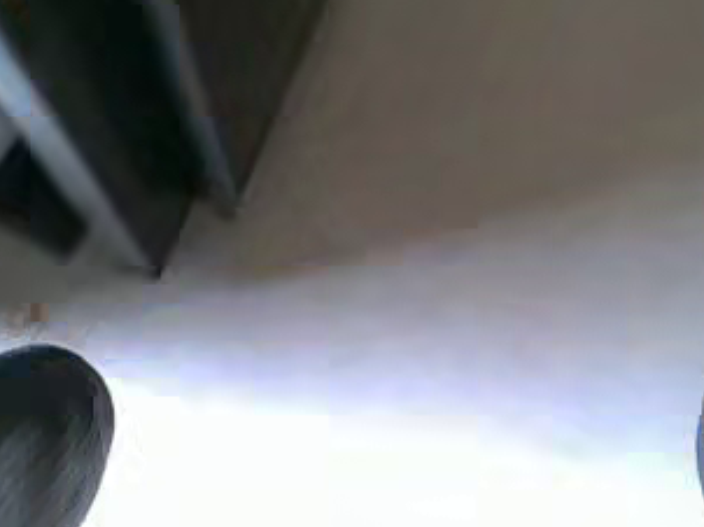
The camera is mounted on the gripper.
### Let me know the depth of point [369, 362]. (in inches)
27.8 in

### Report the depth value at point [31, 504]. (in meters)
0.076 m

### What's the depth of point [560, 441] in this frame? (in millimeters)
678 mm

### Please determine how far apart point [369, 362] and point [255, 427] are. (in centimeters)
9.9 cm

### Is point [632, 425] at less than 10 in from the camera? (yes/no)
no

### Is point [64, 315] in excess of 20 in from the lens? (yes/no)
yes

